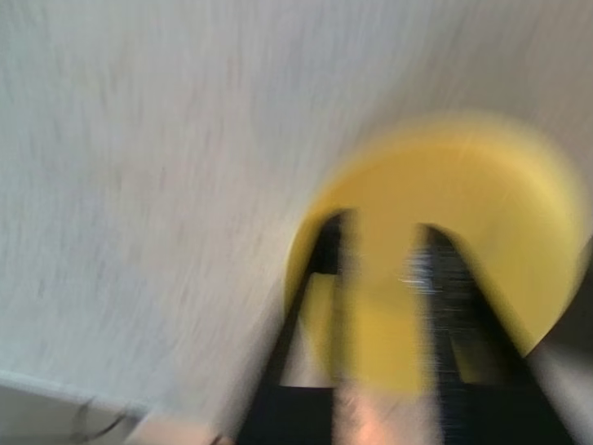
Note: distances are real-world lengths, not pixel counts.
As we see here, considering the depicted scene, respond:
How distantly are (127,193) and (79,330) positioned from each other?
0.07 metres

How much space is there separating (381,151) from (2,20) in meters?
0.15

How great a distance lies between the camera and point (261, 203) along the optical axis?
242mm

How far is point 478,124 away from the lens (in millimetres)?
240

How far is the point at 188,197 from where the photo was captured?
0.779 ft

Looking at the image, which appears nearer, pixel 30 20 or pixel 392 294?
pixel 30 20

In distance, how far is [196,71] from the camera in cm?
21.9

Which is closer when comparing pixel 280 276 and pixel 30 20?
pixel 30 20

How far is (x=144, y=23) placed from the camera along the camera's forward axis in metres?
0.21

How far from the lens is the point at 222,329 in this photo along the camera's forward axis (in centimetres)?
25.9

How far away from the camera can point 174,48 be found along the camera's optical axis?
8.45 inches

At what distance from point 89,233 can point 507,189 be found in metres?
0.19

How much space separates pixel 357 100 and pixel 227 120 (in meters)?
0.06

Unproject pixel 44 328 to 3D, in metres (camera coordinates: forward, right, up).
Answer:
(0.247, -0.112, -0.048)

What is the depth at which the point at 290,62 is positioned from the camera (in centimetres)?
22.1

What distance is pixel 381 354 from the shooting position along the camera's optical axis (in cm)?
25.9

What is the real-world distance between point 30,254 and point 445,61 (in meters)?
0.19

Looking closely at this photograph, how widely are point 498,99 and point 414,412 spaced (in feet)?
0.57

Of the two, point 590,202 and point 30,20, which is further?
point 590,202

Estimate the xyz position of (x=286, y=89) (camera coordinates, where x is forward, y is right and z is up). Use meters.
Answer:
(0.225, -0.003, 0.055)

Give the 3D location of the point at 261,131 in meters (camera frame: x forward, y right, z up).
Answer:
(0.230, -0.014, 0.038)
